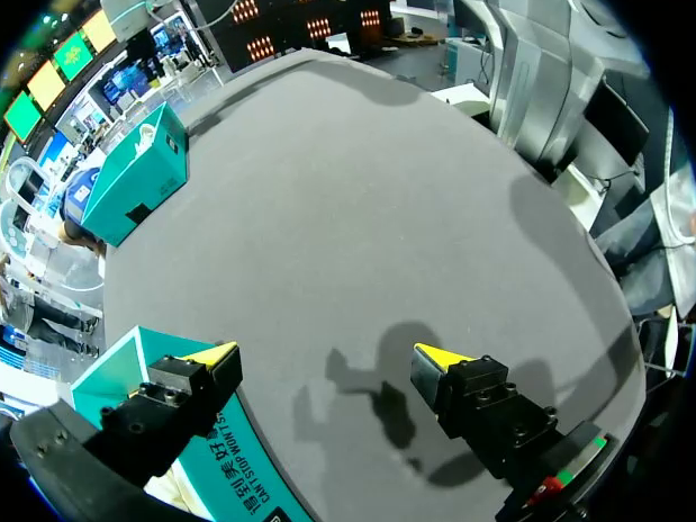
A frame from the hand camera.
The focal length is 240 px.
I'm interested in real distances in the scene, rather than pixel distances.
Going straight from pixel x=506, y=290 to pixel x=332, y=210 covers 11 inches.
Going straight from pixel x=381, y=102 to pixel x=387, y=188 covers 10 inches.
Going straight from pixel x=434, y=70 to pixel x=163, y=200 covers 111 inches.
For pixel x=434, y=70 versus pixel x=163, y=200, closer to the camera is pixel x=163, y=200.
The image puts pixel x=381, y=102 at a depth of 18 inches.
From the lens, pixel x=506, y=290 is about 10 inches away.
The camera sees pixel x=387, y=188 at a depth of 14 inches.
Seen from the camera, pixel x=332, y=210 lies at a depth of 14 inches.
